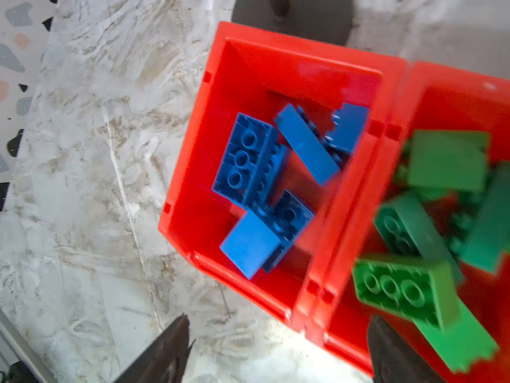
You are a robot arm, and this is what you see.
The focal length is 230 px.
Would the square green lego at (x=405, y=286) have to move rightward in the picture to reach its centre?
no
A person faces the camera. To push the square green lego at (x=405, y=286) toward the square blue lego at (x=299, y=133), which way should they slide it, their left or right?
right
